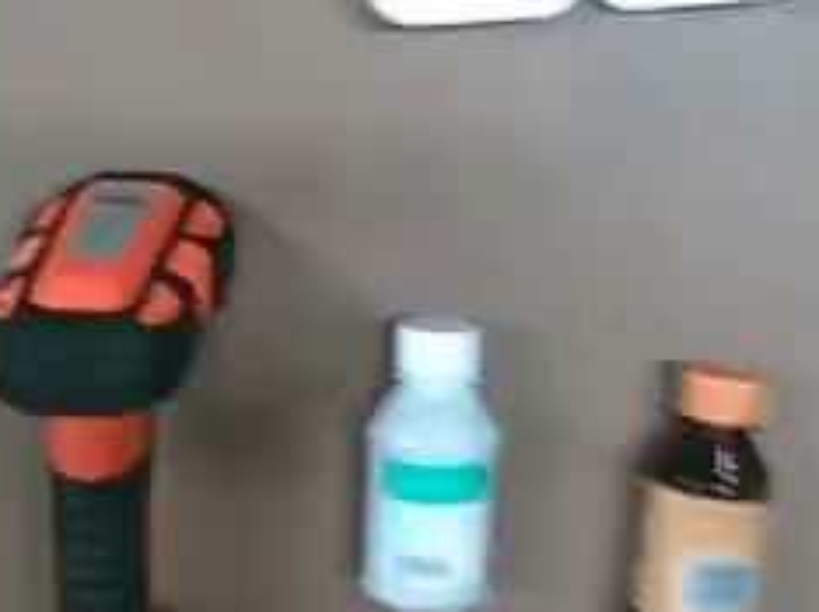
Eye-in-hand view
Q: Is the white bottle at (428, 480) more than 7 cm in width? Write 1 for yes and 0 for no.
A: 0
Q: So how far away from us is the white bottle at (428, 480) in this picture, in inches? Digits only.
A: 18.5
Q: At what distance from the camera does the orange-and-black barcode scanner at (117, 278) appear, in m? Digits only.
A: 0.430
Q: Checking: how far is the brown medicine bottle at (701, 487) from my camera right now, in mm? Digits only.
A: 469
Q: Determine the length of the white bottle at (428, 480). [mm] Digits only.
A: 102
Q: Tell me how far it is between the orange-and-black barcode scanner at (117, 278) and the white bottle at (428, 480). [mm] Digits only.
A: 127
